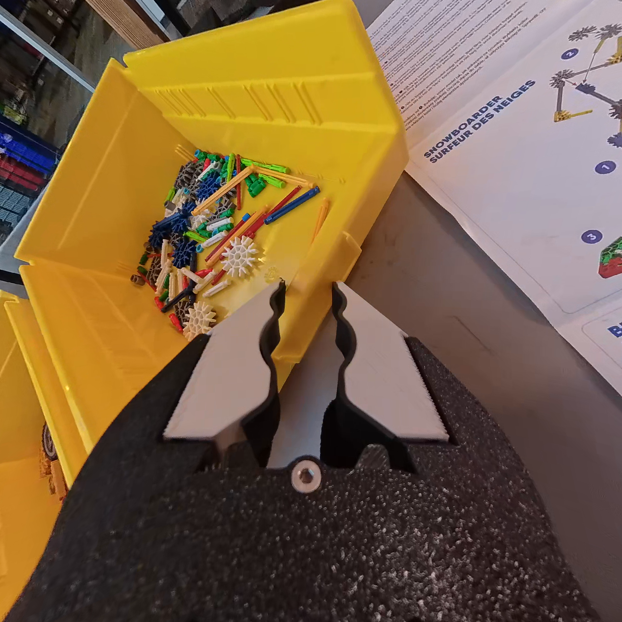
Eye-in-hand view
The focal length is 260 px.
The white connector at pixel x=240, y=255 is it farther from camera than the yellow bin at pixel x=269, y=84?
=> Yes
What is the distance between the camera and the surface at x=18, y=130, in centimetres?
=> ~318.8 cm
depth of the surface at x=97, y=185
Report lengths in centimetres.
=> ~27.3 cm
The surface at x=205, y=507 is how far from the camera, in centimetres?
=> ~4.7 cm
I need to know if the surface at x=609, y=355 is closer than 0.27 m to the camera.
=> Yes
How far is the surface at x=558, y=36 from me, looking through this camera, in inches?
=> ~6.0 in
